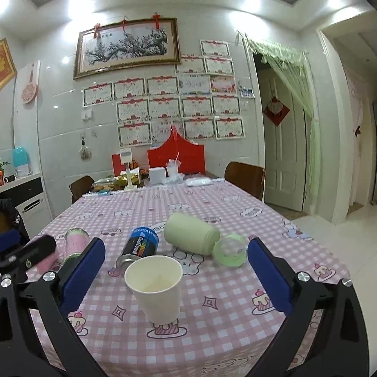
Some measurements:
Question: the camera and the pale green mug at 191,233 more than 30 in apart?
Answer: Nope.

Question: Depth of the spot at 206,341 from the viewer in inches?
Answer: 6.6 in.

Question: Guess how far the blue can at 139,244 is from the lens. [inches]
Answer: 12.2 in.

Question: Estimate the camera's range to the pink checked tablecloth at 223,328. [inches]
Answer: 7.4 in.

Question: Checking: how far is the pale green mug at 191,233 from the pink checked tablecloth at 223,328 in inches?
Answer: 7.8 in.

